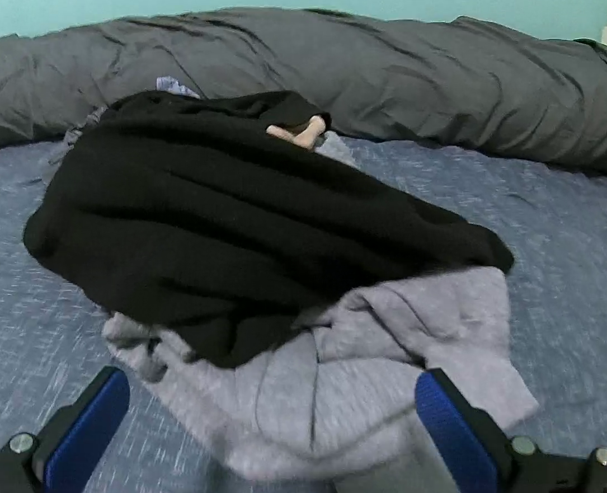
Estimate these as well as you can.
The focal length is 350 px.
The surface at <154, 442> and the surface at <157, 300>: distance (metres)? 0.086 m.
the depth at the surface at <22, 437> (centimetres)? 5.7 cm.
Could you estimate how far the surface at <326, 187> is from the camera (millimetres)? 188 mm.
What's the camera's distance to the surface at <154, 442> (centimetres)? 16.4 cm.
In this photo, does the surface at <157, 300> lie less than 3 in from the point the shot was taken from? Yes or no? No.
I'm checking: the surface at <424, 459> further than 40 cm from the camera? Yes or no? No.
